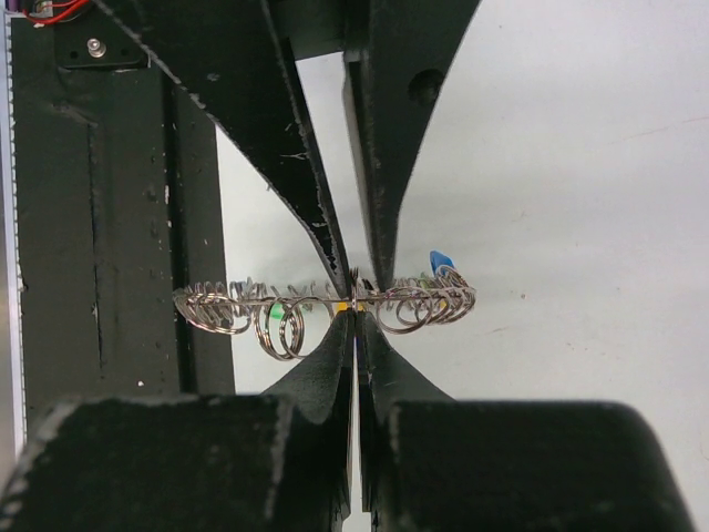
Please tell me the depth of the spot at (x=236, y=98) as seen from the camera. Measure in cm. ~8.9 cm
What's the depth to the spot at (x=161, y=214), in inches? ~14.0 in
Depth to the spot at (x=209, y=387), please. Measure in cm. ~35.3 cm
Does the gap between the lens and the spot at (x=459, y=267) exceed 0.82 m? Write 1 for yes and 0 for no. 0
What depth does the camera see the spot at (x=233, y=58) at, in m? ~0.081 m
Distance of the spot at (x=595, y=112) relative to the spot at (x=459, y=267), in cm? ~19.2 cm
